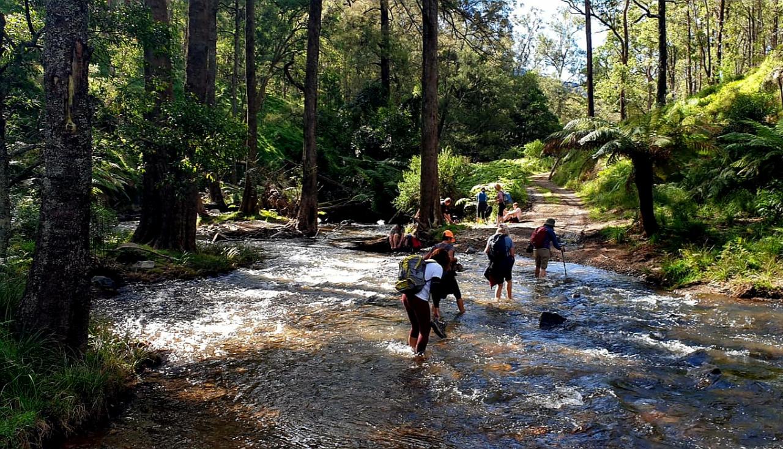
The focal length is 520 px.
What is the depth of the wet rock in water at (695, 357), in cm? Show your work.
Edges: (685, 364), (707, 354)
Real size ≈ 32.0 cm
Size in the image = √((707 - 685)² + (364 - 354)²) = 24 px
Depth = focal length · real size / size in the image = 520 · 32.0 / 24 = 693.3 cm
